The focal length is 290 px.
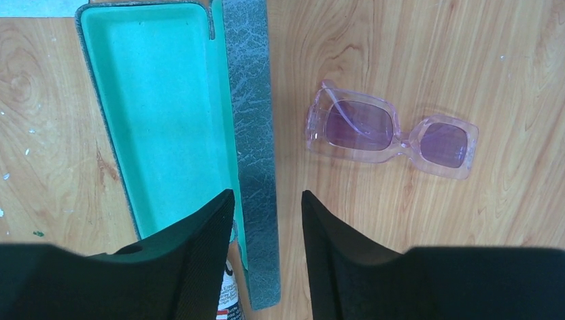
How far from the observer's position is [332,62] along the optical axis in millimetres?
202

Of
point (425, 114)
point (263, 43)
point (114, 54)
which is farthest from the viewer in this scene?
point (425, 114)

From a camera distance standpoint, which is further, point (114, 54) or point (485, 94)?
point (485, 94)

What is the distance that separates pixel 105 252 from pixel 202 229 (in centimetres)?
16.7

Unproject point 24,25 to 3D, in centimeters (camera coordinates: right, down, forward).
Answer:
(-13.9, -7.2, 15.3)

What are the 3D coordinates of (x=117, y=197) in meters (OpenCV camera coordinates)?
(-0.114, 0.026, 0.200)

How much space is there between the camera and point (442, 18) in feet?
0.69

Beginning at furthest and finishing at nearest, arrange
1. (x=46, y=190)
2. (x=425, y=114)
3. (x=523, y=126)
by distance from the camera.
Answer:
(x=523, y=126), (x=425, y=114), (x=46, y=190)

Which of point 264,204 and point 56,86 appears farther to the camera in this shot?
point 56,86

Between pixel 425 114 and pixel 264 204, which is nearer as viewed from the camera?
pixel 264 204

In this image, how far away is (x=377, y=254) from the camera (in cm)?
7.1

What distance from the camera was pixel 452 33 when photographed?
216mm

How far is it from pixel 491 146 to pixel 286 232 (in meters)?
0.20

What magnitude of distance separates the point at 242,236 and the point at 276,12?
136mm

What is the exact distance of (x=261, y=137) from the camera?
12.1 centimetres

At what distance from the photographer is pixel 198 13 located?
0.16 metres

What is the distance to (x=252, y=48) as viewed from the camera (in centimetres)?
10.8

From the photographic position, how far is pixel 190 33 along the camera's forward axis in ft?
0.56

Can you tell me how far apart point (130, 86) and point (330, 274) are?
0.17 metres

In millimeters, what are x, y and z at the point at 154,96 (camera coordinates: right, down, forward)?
(-80, -40, 180)

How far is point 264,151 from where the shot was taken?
0.12 metres

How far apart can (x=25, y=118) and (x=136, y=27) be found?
86 millimetres

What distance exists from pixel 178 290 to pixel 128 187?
0.481ft
